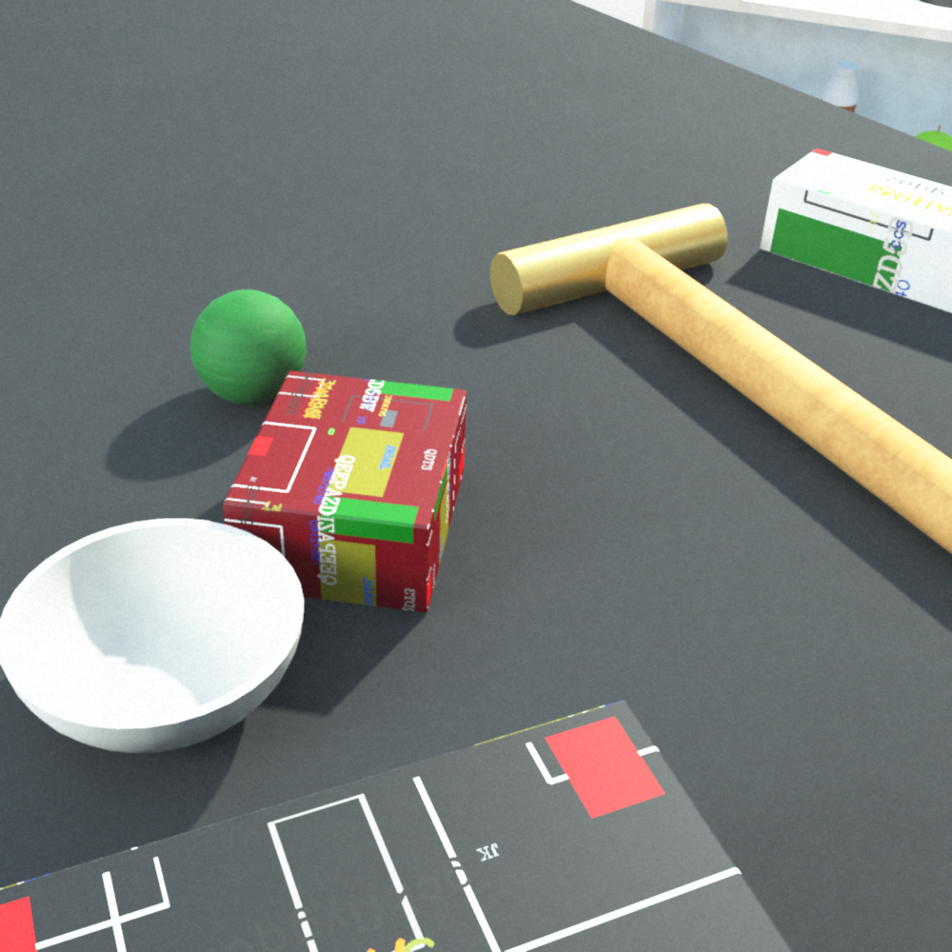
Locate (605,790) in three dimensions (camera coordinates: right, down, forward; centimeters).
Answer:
(2.7, 6.5, 25.5)

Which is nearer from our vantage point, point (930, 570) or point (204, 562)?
point (204, 562)

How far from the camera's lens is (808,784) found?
1.097 feet

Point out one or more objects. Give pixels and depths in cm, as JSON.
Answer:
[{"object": "box", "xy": [355, 485], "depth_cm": 37.4}, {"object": "hammer", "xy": [733, 348], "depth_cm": 47.4}]

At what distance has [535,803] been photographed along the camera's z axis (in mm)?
251

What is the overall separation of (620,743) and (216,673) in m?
0.138

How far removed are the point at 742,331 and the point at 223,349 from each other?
7.77 inches

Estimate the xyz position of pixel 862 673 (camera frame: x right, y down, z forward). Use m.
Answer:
(0.116, 0.059, 0.368)

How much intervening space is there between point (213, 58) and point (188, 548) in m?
0.495

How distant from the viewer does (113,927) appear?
0.226 meters

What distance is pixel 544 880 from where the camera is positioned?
0.237 metres

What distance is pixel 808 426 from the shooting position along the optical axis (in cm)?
44.5

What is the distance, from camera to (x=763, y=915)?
23.3cm

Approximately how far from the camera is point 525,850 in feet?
0.795

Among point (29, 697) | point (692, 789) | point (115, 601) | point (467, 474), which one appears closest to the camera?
point (29, 697)

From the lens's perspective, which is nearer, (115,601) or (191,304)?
(115,601)

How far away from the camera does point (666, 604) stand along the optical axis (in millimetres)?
389

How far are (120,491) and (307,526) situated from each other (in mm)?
93
